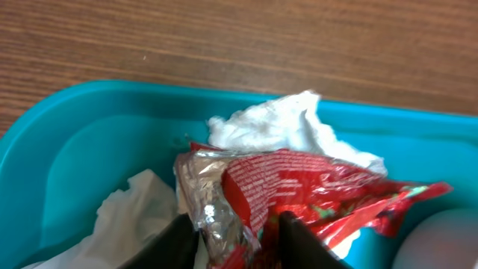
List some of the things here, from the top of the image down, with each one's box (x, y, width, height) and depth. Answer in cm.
- blue plastic bin: [0, 81, 478, 188]; 12.0 cm
- crumpled white tissue: [208, 90, 178, 84]; 12.3 cm
- crumpled white tissue: [24, 170, 154, 99]; 9.9 cm

